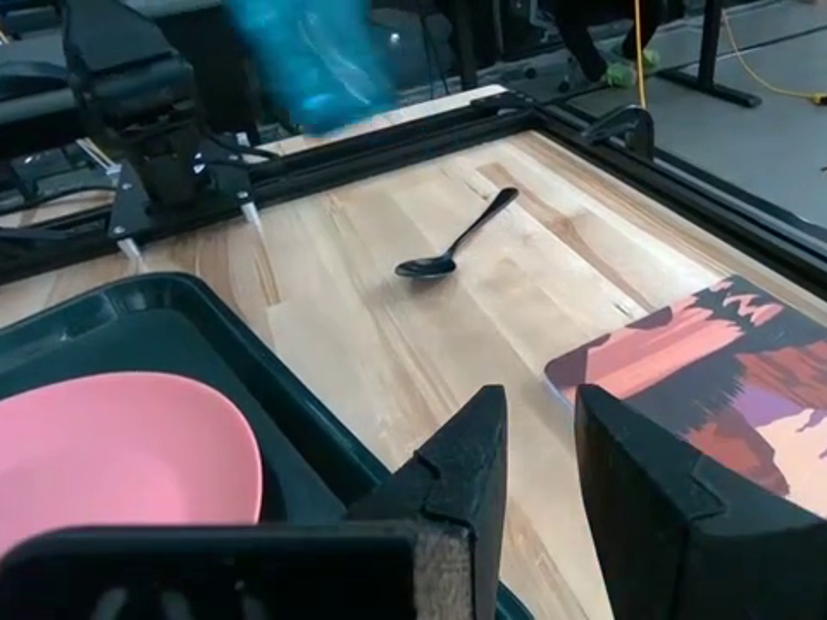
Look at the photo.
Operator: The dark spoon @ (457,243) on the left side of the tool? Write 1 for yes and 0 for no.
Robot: 1
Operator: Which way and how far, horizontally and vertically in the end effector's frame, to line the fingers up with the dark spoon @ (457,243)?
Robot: left by 0.037 meters / down by 0.048 meters
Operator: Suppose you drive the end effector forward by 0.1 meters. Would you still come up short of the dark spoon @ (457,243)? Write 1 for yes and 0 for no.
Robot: 1
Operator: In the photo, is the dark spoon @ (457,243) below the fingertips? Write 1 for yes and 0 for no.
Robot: 0
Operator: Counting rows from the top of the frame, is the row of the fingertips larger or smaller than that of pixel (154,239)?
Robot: larger
